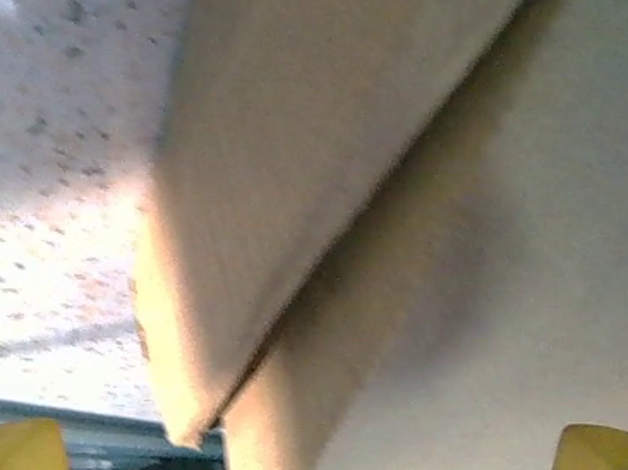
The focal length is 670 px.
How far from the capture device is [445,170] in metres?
0.068

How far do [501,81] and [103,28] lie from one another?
76 millimetres

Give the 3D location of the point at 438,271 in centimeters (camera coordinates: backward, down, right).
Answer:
(-7.7, 0.4, 1.4)

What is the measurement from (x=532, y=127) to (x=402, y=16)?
0.016m

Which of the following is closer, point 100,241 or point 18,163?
point 18,163

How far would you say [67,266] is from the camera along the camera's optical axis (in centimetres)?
18.2

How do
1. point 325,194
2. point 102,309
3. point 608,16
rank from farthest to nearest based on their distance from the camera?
1. point 102,309
2. point 325,194
3. point 608,16

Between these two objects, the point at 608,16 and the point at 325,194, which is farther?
the point at 325,194

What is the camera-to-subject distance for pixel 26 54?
110 mm

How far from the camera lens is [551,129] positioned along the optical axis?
0.064 meters

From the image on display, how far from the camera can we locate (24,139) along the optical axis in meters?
0.129

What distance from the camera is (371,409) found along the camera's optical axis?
0.101 m

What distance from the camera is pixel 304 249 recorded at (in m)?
0.088

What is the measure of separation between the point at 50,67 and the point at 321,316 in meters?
0.064

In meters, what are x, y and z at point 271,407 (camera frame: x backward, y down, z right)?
(-0.124, 0.032, -0.008)

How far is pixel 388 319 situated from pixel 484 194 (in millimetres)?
23

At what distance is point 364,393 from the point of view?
0.095 metres

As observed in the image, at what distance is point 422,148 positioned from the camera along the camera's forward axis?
71 mm

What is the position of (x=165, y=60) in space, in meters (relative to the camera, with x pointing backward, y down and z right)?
(-0.122, -0.032, -0.027)

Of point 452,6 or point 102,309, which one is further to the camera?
point 102,309

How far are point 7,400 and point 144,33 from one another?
0.680 ft

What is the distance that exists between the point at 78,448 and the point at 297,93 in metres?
0.363

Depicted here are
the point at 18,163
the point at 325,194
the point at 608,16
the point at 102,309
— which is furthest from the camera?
the point at 102,309
